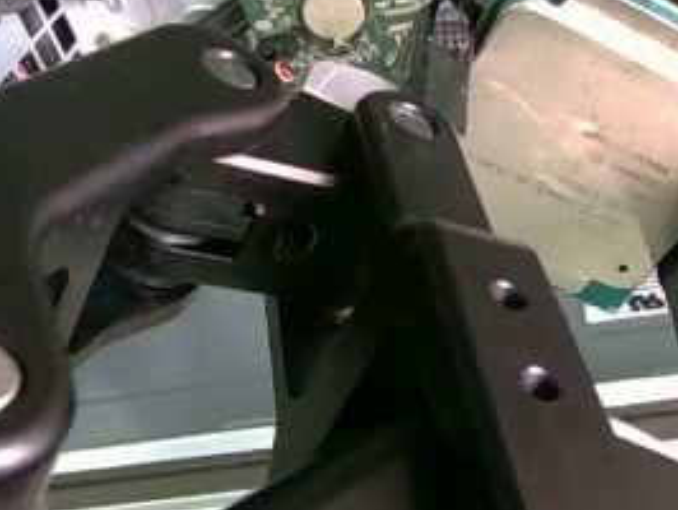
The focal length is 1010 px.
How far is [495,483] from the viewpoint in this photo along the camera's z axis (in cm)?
7.1

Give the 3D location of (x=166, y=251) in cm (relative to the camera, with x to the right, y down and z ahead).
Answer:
(-1.7, -0.1, 11.0)

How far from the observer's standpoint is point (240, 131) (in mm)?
105

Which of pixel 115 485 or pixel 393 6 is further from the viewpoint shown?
pixel 393 6

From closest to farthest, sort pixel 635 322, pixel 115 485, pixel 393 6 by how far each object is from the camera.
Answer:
pixel 635 322, pixel 115 485, pixel 393 6

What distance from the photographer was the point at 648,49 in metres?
0.136

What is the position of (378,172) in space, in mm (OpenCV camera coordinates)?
(4, -9, 105)

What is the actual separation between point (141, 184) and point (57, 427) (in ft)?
0.102

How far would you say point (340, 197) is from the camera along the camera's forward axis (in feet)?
0.373

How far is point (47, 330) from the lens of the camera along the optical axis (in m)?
0.075

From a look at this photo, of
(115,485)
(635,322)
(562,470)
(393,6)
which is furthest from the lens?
(393,6)

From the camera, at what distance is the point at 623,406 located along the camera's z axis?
0.681 ft

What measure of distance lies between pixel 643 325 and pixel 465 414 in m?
0.165

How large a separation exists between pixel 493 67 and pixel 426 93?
0.013 metres

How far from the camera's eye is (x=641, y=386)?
0.210 meters

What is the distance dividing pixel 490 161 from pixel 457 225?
52 mm

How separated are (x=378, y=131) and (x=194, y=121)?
0.021 meters

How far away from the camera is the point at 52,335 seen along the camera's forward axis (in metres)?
0.075

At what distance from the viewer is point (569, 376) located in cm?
8.3

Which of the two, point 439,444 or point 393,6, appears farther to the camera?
point 393,6

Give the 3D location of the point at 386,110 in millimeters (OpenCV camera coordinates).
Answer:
(5, -16, 115)

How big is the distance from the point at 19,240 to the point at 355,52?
0.267 m

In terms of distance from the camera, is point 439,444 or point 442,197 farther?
point 442,197
